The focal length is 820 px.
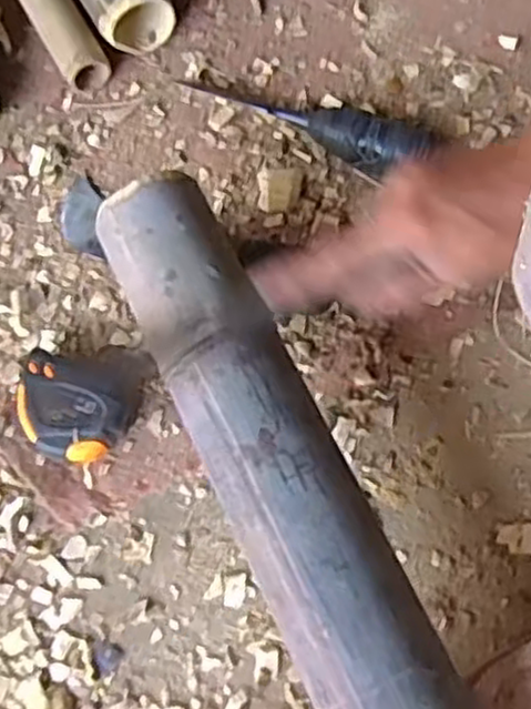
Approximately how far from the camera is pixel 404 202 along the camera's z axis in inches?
15.54

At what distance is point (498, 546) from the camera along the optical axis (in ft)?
1.611

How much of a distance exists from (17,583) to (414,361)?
28.0 centimetres

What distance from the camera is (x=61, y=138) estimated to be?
1.950ft

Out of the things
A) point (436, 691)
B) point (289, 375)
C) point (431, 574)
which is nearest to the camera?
point (436, 691)

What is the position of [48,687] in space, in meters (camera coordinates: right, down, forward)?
(-0.124, 0.189, 0.495)

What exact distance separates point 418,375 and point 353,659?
0.200 meters

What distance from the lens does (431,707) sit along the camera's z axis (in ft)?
1.226

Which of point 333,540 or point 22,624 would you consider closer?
point 333,540

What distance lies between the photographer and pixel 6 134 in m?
0.600

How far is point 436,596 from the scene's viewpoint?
488 millimetres

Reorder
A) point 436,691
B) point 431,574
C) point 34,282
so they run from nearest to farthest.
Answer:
point 436,691, point 431,574, point 34,282

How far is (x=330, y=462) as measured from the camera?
41.1 centimetres

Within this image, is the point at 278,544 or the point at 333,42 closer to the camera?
the point at 278,544

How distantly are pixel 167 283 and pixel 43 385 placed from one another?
0.130m

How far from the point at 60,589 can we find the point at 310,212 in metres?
0.288

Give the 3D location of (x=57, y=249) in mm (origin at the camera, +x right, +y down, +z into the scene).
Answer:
(-144, -74, 568)

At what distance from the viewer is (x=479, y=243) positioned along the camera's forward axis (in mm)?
388

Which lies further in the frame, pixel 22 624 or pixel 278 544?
pixel 22 624

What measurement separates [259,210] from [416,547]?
9.62 inches

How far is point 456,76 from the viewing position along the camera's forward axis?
1.872 feet

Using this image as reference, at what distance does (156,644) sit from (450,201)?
0.308 metres

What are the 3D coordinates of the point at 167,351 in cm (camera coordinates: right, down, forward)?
(-5.0, -0.3, 42.7)
